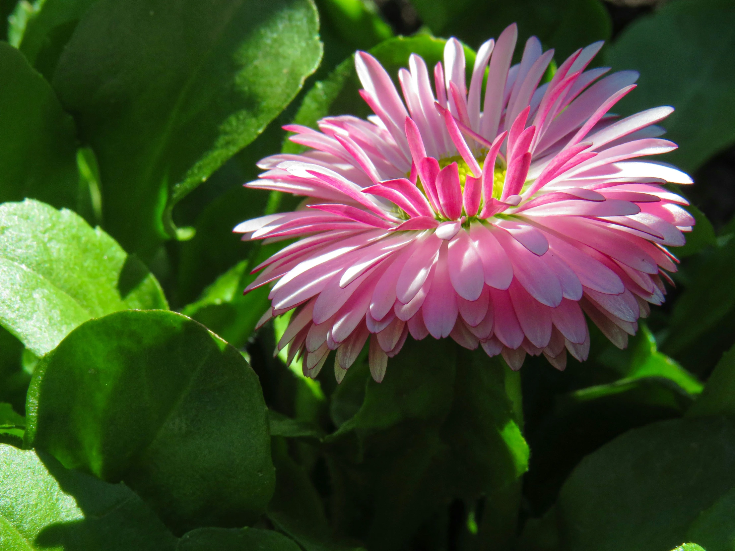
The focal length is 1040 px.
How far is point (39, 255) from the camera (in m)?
0.112
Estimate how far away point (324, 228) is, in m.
0.102
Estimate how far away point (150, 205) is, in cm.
13.8
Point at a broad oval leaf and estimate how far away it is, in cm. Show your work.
Position in the image: (158, 416)
Edge pixels: (48, 355), (273, 485)
Size in pixels = √((273 - 48)² + (485 - 355)²) = 260 px
Physical size ≈ 2.6 cm
Distance from the camera = focal length × physical size / size in pixels = 1040 × 2.6 / 260 = 10.4 cm
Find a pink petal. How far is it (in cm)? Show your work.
Position in the image: (498, 82)
Edge pixels: (486, 137), (514, 23)
Size in pixels = √((514 - 486)² + (137 - 23)²) = 117 px
Physical size ≈ 1.3 cm
Distance from the camera = focal length × physical size / size in pixels = 1040 × 1.3 / 117 = 11.6 cm
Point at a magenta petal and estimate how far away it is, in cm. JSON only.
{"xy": [465, 267], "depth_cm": 9.4}
